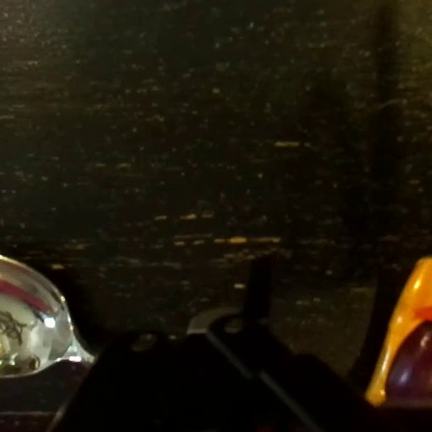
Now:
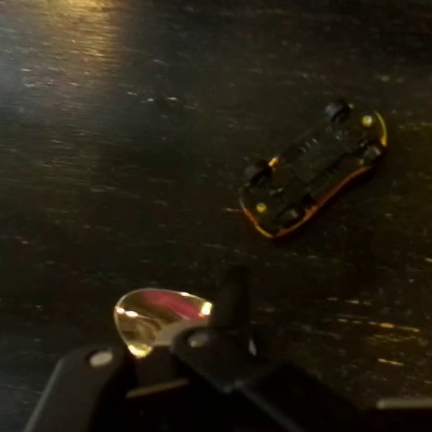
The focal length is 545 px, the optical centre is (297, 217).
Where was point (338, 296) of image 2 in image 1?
[167, 213]
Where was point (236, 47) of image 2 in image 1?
out of view
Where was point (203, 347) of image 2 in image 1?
on the gripper
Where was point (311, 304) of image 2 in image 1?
[134, 230]
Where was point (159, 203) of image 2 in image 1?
out of view
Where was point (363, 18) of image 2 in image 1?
out of view
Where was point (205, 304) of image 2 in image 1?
out of view
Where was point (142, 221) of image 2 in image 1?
out of view
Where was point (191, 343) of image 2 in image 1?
on the gripper
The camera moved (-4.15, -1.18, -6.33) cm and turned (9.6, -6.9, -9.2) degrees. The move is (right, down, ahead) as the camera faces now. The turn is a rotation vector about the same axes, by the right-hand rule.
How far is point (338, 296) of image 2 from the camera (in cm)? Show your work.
Same point in image 1: (167, 213)
Lens distortion: small
With the camera's turn undone = (167, 213) rotated by (-9.6, 6.9, 9.2) degrees = (229, 288)
Parallax in x = 229 − 338 = -109 px
Pixels from centre = 229 − 297 = -68 px
Depth = (focal length × move right − pixels from centre × move ahead) / parallax = (545 × (-4.15) − (-68) × (-6.33)) / (-109) = (-2261.75 − 430.44) / (-109) = -2692.19 / (-109) = 24.7 cm
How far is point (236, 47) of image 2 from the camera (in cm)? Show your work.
Same point in image 1: out of view, so can't triangulate
Estimated depth ≈ 26.7 cm
